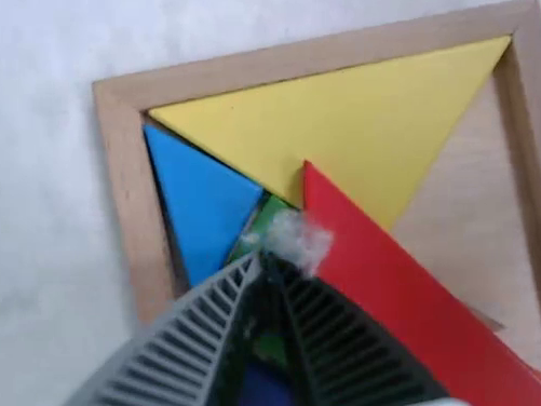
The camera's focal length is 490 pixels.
Q1. Please report the distance between the lens and the tray near (123, 193). Roughly is fine.
A1. 5 inches

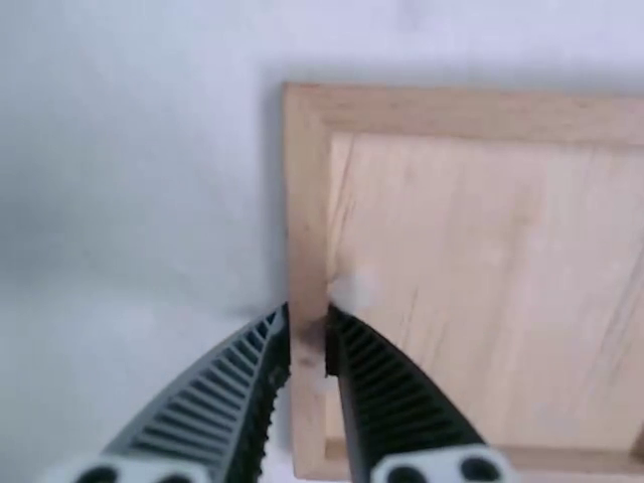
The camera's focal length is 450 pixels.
Q2. Please report the distance between the lens and point (138, 64). Roughly is fine.
A2. 3 inches

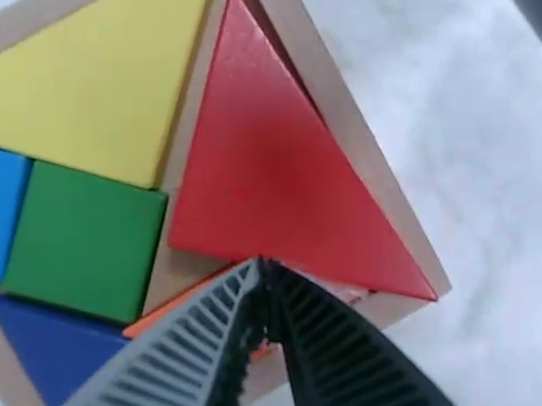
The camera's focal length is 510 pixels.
Q3. Please report the distance between the lens and the wooden tray near (324, 96). Roughly is fine.
A3. 5 inches

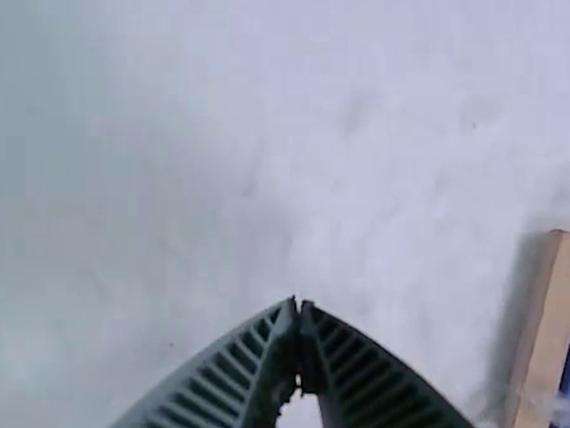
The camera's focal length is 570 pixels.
Q4. Please report the distance between the lens and point (75, 318). Roughly is fine.
A4. 6 inches

